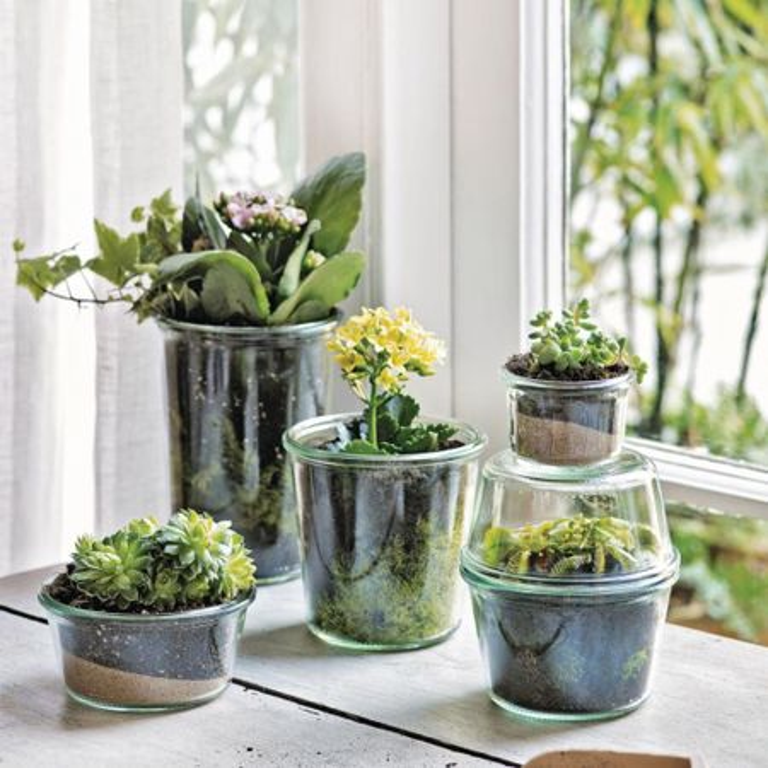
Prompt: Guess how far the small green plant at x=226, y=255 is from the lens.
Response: 1.47 m

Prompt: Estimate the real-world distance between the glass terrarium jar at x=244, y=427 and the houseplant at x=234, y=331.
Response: 0.06 m

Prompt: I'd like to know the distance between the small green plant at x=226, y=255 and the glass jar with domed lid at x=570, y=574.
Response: 0.30 m

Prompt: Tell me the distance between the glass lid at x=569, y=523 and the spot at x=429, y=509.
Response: 0.10 m

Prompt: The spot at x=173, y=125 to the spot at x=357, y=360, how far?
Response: 0.33 m

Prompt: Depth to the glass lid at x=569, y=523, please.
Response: 1.35 m

